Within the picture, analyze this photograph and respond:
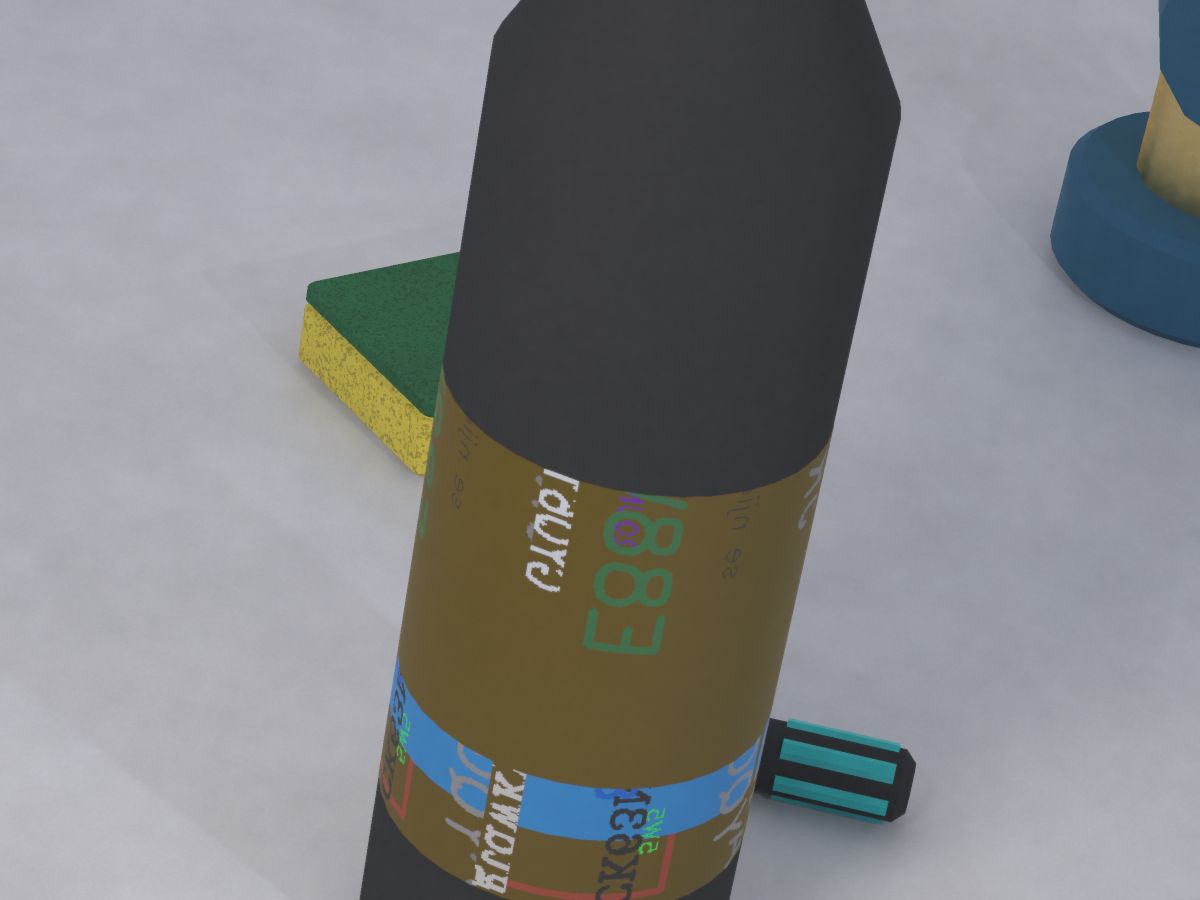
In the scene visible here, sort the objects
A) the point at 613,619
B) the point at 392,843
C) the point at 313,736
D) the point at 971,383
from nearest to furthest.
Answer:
the point at 613,619 → the point at 392,843 → the point at 313,736 → the point at 971,383

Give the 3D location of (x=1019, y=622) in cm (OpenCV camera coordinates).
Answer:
(11.7, 4.8, 110.3)

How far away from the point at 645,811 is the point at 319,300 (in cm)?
29.3

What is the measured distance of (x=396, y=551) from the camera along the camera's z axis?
1.086 metres

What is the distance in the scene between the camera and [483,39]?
1.352m

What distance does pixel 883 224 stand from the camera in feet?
4.216

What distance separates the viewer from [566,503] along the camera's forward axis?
84.7 cm

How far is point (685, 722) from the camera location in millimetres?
881

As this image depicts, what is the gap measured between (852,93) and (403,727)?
0.632 ft

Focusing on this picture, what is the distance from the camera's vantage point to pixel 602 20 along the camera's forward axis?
0.806m

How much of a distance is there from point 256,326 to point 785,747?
0.821ft

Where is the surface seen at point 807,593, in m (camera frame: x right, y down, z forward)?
(0.058, 0.040, 1.099)

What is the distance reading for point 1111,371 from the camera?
4.029ft

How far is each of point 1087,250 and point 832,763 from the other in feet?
0.997

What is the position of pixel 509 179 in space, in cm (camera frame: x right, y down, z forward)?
(-1.9, -5.6, 82.5)

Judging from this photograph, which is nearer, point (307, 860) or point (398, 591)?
point (307, 860)

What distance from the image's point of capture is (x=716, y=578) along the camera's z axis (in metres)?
0.860

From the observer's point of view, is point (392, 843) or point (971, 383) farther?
point (971, 383)

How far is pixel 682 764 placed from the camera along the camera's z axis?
88.8cm

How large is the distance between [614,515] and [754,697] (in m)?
0.072

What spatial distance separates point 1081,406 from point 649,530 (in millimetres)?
386

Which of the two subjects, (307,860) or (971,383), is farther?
(971,383)

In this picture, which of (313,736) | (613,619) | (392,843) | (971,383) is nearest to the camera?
(613,619)
